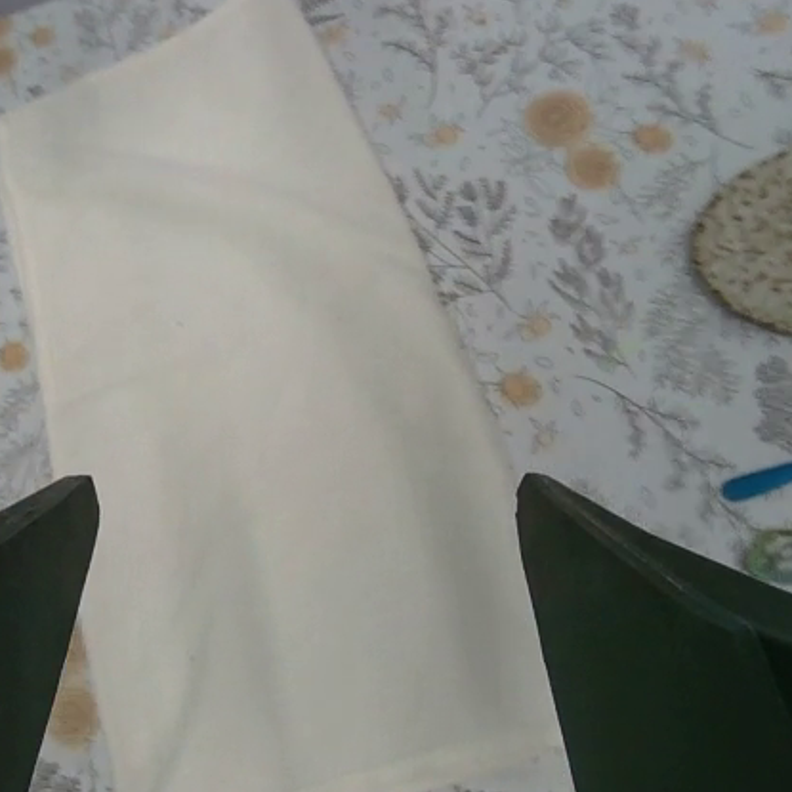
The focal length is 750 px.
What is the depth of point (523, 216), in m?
0.431
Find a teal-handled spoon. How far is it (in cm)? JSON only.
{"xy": [783, 554], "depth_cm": 34.7}
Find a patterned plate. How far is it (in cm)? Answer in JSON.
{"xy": [789, 252], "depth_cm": 38.8}
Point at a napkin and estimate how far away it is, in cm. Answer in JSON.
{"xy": [308, 626], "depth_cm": 37.7}
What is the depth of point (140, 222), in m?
0.481
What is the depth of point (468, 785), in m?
0.341
